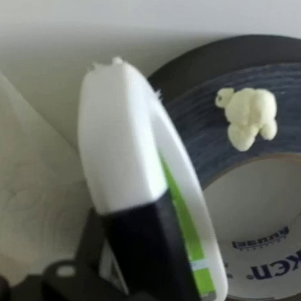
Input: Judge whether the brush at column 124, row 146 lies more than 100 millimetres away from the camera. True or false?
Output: true
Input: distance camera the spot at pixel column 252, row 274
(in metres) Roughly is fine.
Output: Its depth is about 0.24 metres.
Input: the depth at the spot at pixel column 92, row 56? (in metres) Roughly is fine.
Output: Its depth is about 0.21 metres.
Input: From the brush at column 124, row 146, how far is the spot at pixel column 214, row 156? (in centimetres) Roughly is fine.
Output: Roughly 6 centimetres in a straight line.
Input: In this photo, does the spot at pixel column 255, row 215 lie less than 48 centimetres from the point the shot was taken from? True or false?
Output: true
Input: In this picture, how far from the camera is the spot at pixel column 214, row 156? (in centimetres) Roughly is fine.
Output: 18 centimetres from the camera.
